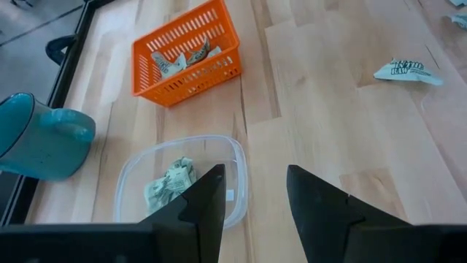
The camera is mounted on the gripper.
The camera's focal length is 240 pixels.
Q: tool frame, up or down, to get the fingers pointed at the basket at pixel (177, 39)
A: The gripper should go up.
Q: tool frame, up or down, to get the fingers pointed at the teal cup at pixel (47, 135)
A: It's down in the gripper's frame.
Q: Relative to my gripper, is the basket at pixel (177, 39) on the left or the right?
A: My answer: left.
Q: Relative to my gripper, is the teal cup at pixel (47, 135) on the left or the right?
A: My answer: left.
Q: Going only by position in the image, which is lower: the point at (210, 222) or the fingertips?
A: In the image, the point at (210, 222) appears lower than the fingertips.
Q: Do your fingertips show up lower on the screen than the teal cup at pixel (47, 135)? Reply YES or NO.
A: YES.
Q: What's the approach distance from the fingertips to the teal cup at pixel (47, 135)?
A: About 193 mm along the axis.
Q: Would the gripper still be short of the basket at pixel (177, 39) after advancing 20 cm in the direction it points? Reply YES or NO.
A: YES
